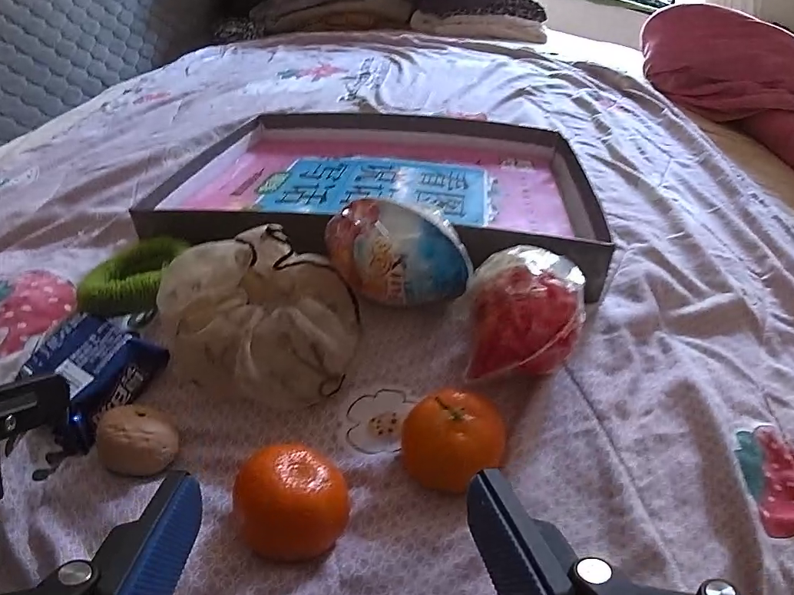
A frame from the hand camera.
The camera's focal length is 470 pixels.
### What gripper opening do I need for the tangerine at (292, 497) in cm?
About 3.8 centimetres

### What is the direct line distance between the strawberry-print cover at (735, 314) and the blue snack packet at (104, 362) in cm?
About 35.6 centimetres

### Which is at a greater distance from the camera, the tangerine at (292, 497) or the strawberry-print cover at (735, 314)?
The strawberry-print cover

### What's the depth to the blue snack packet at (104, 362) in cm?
About 19.8 centimetres

